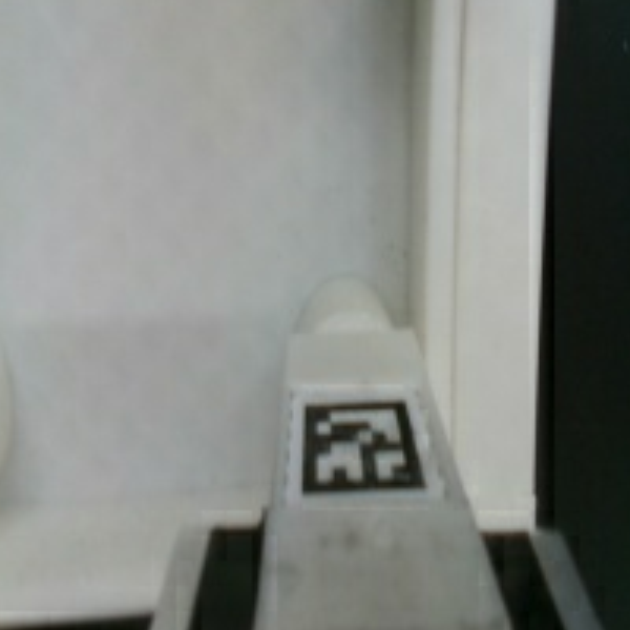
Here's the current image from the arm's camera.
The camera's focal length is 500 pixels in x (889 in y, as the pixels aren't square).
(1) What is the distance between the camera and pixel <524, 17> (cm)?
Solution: 11.0
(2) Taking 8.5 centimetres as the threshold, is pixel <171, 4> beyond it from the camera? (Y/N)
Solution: Y
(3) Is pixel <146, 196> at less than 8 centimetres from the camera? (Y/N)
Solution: N
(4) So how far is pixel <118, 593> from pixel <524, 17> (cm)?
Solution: 12.6
